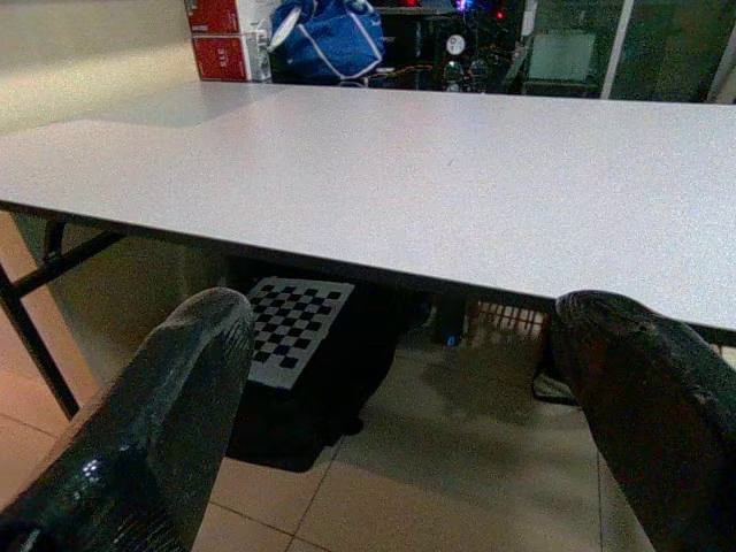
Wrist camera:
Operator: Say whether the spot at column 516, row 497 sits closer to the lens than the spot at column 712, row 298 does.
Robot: nope
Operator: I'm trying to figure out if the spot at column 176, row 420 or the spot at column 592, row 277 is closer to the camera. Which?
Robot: spot at column 176, row 420
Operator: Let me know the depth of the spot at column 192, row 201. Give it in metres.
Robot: 0.528
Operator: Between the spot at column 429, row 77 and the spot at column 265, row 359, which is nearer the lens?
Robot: spot at column 265, row 359
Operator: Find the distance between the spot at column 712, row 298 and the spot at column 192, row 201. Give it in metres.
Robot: 0.506
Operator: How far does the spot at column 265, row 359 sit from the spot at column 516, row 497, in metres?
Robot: 0.547
